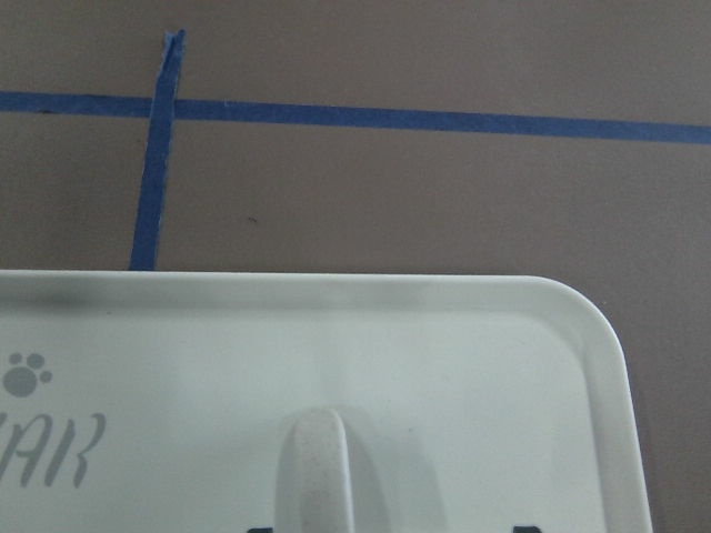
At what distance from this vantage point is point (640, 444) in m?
0.195

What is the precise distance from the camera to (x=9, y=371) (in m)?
0.182

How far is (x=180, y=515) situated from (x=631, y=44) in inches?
11.22

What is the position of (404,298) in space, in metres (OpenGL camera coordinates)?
(0.019, -0.011, -0.202)

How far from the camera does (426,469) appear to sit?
18.4cm

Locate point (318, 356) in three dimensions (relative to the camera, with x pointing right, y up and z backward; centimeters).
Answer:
(-1.4, -3.3, -19.3)

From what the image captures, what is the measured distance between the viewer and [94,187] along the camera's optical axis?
0.207 meters

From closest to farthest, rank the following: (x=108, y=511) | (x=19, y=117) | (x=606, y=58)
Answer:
(x=108, y=511) < (x=19, y=117) < (x=606, y=58)

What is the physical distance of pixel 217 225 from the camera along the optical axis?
207 mm

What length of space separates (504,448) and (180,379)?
0.121 metres

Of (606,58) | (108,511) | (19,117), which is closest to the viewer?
(108,511)

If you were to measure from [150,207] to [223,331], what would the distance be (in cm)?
6.0

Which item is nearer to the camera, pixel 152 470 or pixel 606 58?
pixel 152 470

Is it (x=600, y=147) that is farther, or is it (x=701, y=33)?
(x=701, y=33)

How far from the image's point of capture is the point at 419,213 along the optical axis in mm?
215

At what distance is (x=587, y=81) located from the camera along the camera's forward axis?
0.244 metres

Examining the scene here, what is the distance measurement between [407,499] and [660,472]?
0.317ft

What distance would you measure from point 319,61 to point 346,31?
2.1 cm

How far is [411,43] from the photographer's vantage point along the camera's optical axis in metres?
0.241

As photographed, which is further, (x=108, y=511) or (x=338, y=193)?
(x=338, y=193)

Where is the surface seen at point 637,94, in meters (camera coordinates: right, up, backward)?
(0.133, 0.083, -0.244)

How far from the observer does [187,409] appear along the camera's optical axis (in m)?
0.184

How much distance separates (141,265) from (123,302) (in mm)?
16
